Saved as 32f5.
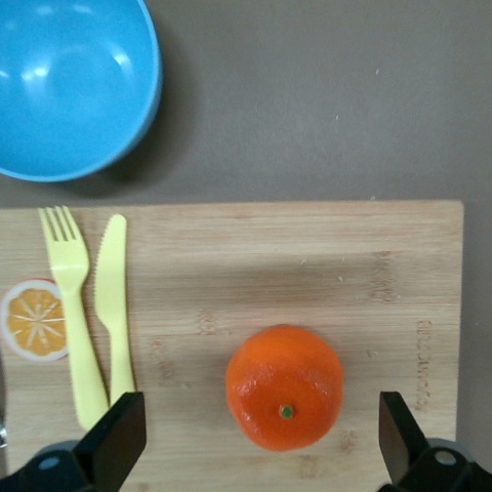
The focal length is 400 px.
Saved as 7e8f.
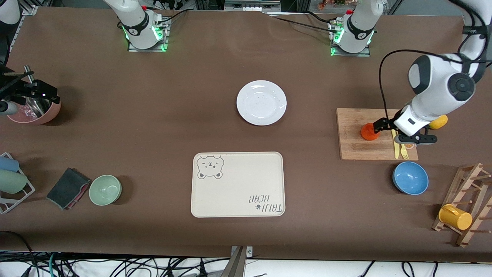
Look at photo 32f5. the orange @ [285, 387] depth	8.9 inches
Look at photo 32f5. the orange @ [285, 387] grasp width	2.8 inches
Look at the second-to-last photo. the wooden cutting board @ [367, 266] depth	10.8 inches
